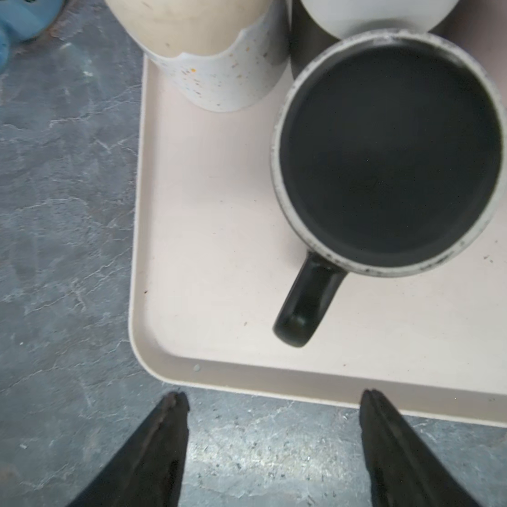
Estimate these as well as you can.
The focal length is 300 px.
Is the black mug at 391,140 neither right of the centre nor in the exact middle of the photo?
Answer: no
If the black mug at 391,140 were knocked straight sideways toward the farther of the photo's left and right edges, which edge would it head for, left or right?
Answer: left
